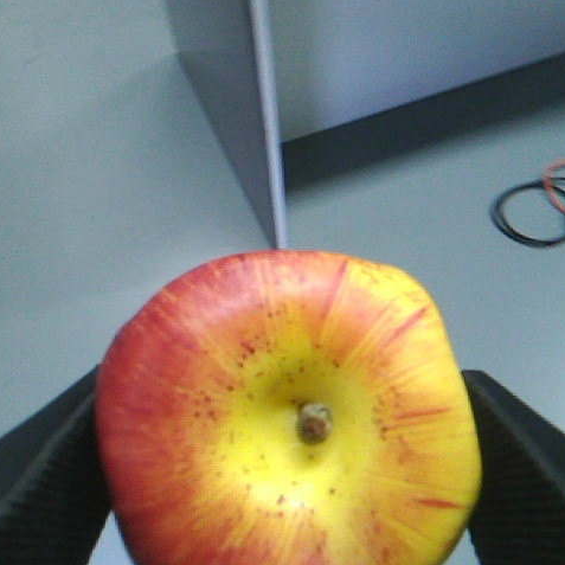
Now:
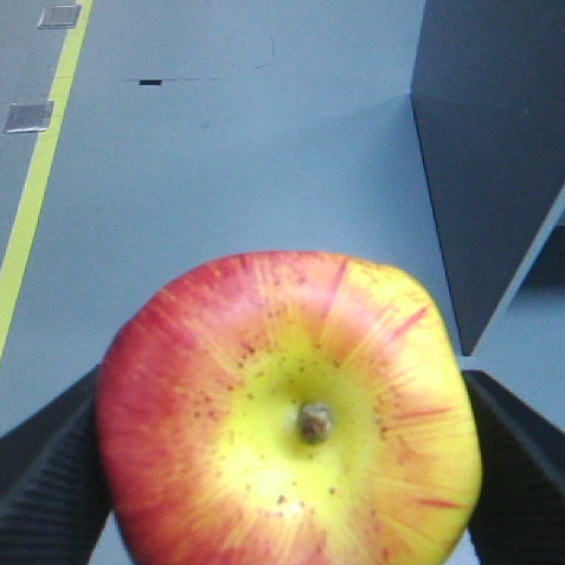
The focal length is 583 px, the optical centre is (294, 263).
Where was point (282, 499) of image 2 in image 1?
moved
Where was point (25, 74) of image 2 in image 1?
out of view
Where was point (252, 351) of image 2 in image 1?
moved
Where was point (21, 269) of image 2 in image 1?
out of view
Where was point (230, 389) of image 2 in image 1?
moved
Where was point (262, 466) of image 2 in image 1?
moved
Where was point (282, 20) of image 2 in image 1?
[39, 15]
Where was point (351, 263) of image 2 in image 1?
moved
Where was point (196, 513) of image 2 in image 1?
moved
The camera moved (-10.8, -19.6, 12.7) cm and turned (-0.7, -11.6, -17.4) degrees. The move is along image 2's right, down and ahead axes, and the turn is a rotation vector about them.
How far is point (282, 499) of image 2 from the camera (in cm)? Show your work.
Same point in image 1: it moved, so can't triangulate
Depth ≈ 9.4 cm
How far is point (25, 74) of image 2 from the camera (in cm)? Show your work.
Same point in image 1: out of view, so can't triangulate
Depth ≈ 167.8 cm
